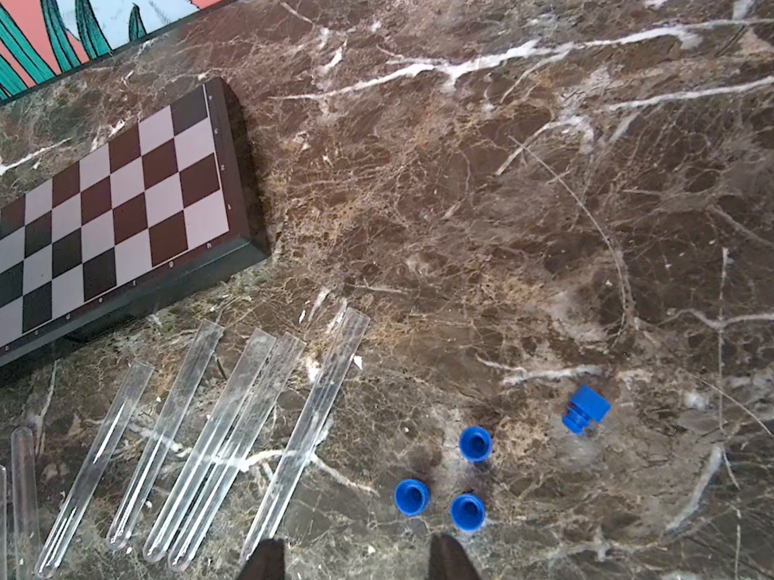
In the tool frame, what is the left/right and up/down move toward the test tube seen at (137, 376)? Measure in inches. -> Left 6.3 in; down 4.3 in
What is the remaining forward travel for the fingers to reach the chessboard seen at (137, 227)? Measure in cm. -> 25.9 cm
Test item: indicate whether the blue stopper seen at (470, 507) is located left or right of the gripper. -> Right
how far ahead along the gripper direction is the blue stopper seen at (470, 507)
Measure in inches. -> 3.8 in
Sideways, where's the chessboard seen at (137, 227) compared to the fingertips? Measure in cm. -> Left 16.0 cm
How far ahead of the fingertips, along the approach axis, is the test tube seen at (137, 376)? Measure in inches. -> 8.4 in
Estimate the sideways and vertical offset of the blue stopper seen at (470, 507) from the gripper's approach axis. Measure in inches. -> Right 2.3 in; down 3.9 in
